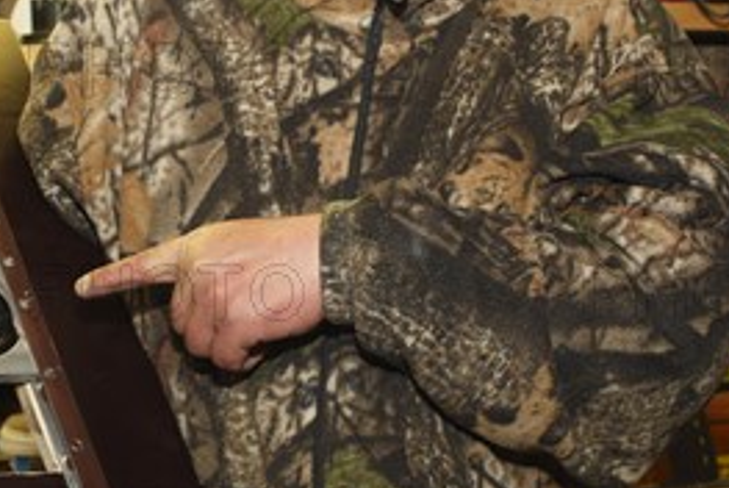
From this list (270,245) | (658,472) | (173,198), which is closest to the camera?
(270,245)

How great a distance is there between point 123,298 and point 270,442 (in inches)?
9.5

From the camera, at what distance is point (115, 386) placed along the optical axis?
55.1 inches

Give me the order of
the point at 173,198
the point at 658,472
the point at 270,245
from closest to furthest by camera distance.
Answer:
the point at 270,245 → the point at 173,198 → the point at 658,472

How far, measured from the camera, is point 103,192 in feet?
4.72

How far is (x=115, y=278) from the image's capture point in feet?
4.05

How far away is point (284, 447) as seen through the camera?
136 centimetres

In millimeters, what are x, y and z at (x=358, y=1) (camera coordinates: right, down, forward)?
(-5, -233, 1386)

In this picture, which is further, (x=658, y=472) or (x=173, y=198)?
(x=658, y=472)

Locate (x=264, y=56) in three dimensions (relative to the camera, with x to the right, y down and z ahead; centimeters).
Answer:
(-10, -18, 140)

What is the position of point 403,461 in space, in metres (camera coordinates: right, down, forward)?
(0.03, 0.20, 1.35)

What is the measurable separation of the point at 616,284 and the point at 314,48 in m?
0.38

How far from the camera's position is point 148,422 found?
1.38m

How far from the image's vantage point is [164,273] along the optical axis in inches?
47.9

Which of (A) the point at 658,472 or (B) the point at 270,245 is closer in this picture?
(B) the point at 270,245

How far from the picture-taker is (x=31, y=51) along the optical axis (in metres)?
2.34

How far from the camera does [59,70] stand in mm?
1463

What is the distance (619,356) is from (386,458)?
0.25 meters

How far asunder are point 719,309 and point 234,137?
0.47 meters

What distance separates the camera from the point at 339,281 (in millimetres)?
1170

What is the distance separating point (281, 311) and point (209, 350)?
0.08 metres

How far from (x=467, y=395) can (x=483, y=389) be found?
0.05 feet

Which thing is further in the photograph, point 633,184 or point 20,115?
point 20,115
